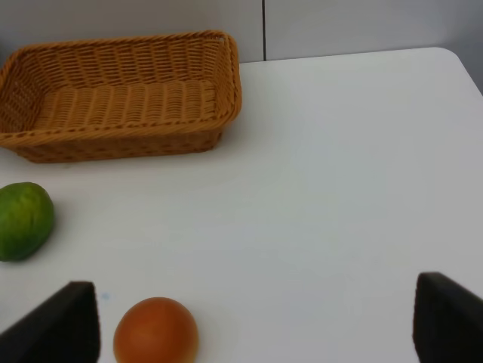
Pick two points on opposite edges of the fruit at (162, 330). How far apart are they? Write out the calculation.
True size ≈ 6.2 cm
Edge pixels: (115, 330), (197, 330)
Apparent size = 197 − 115 = 82 px
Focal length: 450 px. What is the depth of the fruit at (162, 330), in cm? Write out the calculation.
Depth = focal length × true size ÷ apparent size = 450 × 6.2 ÷ 82 = 34.0 cm
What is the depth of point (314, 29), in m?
0.64
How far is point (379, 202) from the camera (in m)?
0.47
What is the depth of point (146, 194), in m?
0.51
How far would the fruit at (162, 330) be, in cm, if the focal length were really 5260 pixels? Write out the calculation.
Depth = focal length × true size ÷ apparent size = 5260 × 6.2 ÷ 82 = 397.7 cm
